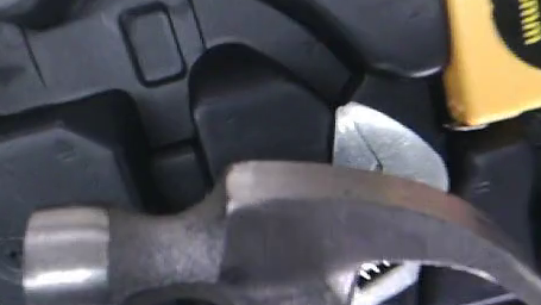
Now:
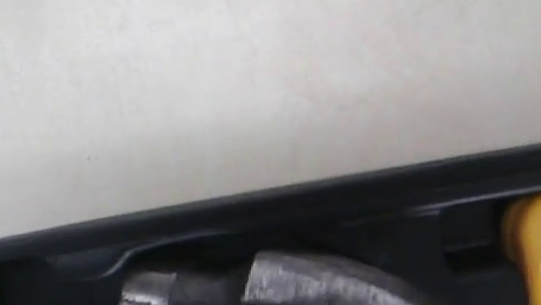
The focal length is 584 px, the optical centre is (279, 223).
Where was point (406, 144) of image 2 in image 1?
out of view
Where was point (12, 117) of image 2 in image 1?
out of view
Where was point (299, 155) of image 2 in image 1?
out of view
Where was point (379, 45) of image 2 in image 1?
out of view
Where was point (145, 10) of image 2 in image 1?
out of view
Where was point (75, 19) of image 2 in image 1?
out of view
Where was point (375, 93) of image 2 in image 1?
out of view
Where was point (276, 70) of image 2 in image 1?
out of view
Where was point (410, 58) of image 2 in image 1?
out of view
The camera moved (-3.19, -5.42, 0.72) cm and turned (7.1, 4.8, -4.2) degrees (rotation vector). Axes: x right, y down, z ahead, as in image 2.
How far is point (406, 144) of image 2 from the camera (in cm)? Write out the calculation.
Match in image 1: out of view, so can't triangulate
Estimated depth ~ 17.4 cm
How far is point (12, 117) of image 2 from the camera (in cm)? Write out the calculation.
Match in image 1: out of view, so can't triangulate
Estimated depth ~ 16.3 cm
